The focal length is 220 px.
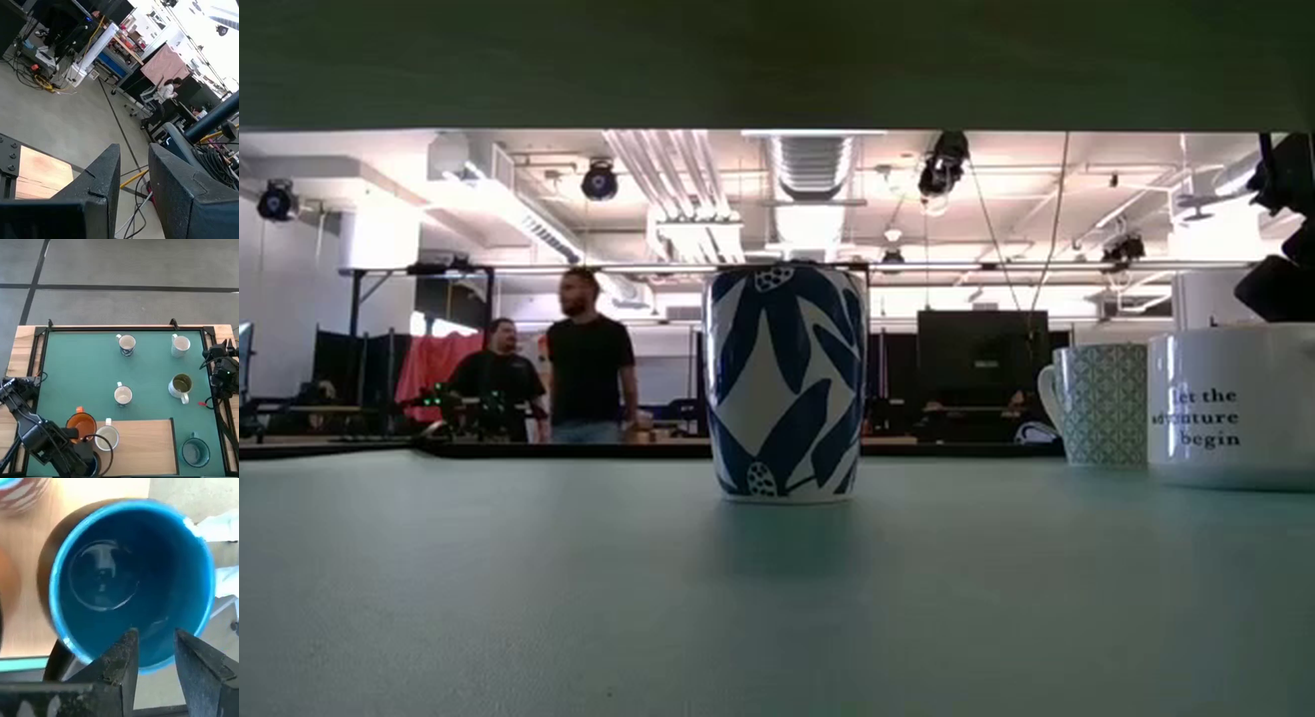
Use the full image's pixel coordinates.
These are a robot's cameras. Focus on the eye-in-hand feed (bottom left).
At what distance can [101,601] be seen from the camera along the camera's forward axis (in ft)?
0.634

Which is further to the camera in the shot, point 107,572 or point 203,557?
point 107,572

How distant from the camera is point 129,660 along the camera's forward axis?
0.233 feet

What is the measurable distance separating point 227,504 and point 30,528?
1221 millimetres

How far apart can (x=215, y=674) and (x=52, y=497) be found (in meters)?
0.182

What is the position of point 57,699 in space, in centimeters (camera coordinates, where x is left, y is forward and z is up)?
(1.0, 3.6, -1.7)

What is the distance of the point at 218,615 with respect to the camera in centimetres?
113.0

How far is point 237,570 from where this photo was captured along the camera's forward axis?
639mm

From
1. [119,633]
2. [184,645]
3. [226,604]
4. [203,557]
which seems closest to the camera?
[184,645]

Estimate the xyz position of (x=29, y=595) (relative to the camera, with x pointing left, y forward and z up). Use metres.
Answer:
(0.077, 0.192, 0.001)

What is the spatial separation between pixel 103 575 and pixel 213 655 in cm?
13.4

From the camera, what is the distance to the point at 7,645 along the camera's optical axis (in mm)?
192

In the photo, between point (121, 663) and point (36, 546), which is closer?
point (121, 663)

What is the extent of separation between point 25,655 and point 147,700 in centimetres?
102.4

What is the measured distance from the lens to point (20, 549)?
185mm

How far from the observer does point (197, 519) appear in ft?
3.552

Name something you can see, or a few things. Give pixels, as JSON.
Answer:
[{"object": "dark blue mug", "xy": [129, 578]}]

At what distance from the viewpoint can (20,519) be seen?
0.180m
